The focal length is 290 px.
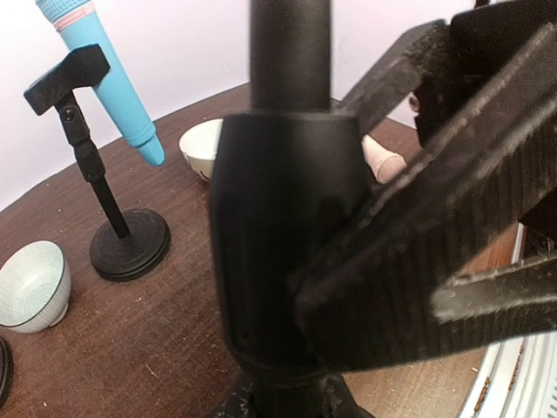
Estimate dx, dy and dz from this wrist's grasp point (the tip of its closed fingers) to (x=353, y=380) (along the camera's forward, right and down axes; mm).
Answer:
(131, 58, 88)

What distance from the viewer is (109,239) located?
31.0 cm

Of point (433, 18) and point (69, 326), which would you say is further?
point (433, 18)

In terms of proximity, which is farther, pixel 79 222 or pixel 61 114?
pixel 79 222

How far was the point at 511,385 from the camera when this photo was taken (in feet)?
0.654

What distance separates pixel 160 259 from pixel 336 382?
0.286 m

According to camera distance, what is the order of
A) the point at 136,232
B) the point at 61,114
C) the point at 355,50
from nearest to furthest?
1. the point at 61,114
2. the point at 136,232
3. the point at 355,50

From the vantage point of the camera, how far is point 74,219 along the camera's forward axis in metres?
0.362

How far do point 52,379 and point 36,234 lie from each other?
245mm

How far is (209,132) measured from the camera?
0.424m

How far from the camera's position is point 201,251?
328 mm

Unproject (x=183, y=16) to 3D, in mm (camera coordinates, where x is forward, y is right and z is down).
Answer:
(529, -232, -453)

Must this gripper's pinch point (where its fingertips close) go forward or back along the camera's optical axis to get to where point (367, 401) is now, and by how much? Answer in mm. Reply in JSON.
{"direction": "forward", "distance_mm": 117}

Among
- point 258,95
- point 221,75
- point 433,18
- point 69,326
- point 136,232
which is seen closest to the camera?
point 258,95

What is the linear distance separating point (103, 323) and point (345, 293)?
31.1 cm

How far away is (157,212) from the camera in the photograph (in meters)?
0.374

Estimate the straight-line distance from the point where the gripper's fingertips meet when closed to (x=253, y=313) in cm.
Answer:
6.0

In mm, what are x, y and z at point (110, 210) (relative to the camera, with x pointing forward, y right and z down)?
(280, -191, -8)

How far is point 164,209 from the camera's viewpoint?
0.377 meters

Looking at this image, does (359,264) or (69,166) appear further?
(69,166)

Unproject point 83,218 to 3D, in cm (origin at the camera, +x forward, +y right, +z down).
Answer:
(36.5, -30.0, 0.1)

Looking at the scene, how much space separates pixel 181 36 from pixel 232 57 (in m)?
0.171

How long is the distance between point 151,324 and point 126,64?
525mm

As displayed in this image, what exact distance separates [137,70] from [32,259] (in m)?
0.452

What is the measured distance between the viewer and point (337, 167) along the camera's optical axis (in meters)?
0.039

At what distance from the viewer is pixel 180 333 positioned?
25.4cm

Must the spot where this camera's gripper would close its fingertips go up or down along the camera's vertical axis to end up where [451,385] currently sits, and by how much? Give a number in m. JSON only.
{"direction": "down", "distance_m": 0.102}
